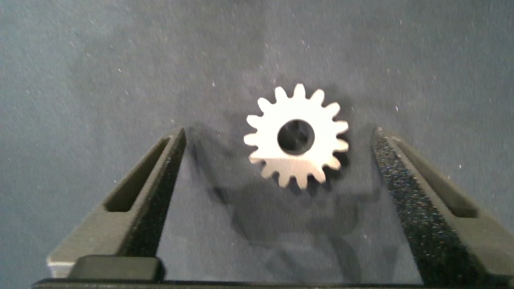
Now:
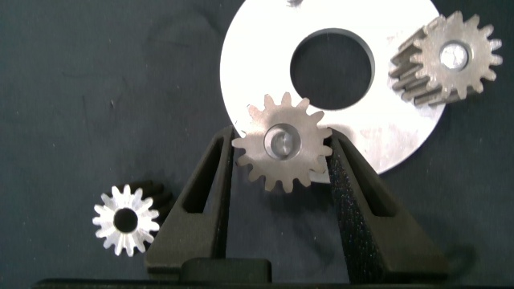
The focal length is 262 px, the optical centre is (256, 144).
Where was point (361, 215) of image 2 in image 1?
on the gripper
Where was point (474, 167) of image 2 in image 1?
out of view
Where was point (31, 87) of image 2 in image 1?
out of view
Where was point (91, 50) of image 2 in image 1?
out of view
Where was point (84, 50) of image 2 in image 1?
out of view
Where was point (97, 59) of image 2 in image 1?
out of view
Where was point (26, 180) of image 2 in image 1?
out of view
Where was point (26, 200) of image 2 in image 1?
out of view
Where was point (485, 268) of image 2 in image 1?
out of view
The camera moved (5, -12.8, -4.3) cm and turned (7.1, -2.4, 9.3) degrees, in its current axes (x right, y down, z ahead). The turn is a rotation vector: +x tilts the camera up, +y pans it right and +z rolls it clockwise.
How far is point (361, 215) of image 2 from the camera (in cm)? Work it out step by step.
In image 1: it moves with the camera, so can't triangulate
Depth ≈ 7.8 cm
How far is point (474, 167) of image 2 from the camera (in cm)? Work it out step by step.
In image 1: out of view, so can't triangulate
Depth ≈ 16.0 cm
